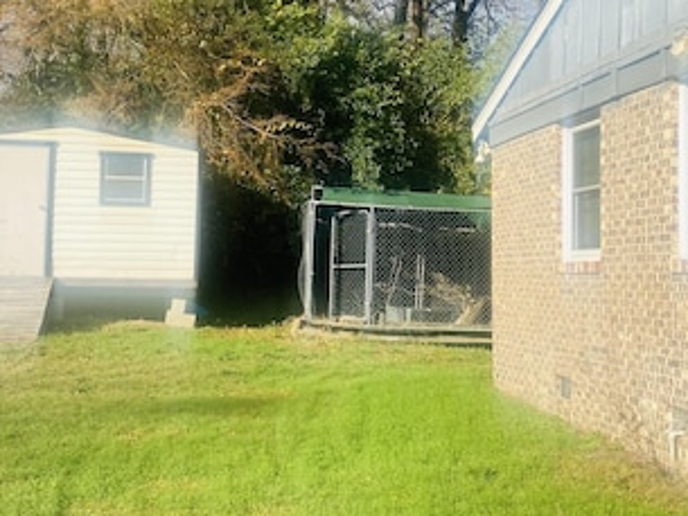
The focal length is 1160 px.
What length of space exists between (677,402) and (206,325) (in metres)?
11.3

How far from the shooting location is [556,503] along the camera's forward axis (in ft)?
21.2

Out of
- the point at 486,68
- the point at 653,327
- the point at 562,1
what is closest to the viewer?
the point at 653,327

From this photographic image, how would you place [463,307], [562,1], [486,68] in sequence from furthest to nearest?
[486,68]
[463,307]
[562,1]

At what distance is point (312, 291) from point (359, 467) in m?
10.0

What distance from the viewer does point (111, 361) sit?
13.1m

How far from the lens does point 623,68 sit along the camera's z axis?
26.2 ft

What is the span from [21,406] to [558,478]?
4.87 metres

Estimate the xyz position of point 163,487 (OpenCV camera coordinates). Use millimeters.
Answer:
(-1055, 1349, 6974)

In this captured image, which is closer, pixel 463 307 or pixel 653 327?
pixel 653 327

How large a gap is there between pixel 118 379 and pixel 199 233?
621 centimetres

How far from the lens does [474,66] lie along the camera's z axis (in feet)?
71.8

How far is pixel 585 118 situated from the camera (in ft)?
30.0

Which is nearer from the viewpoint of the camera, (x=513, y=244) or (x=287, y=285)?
(x=513, y=244)

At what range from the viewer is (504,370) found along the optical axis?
1118 cm

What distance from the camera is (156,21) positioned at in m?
18.6

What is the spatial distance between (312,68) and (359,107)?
1096 millimetres

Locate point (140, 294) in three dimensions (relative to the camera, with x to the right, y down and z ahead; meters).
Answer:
(-2.95, 0.52, 17.17)

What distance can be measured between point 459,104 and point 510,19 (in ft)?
13.0

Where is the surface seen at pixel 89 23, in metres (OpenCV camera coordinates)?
(-4.07, -3.76, 18.63)

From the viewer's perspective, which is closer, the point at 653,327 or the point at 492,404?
the point at 653,327

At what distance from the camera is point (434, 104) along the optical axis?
69.7 feet

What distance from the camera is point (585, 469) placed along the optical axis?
7.35m
